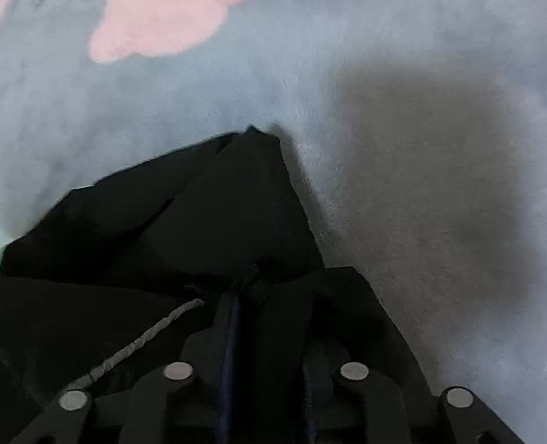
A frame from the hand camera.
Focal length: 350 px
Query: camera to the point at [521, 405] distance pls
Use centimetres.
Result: 10.7 cm
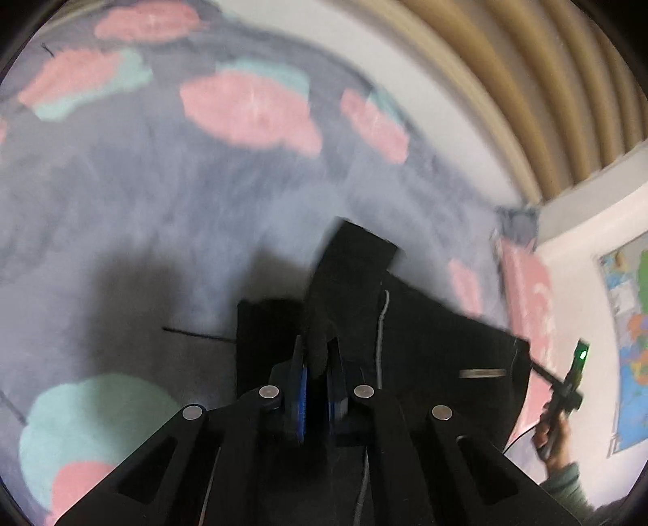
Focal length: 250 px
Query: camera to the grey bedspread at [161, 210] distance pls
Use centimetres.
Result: 15.6 cm
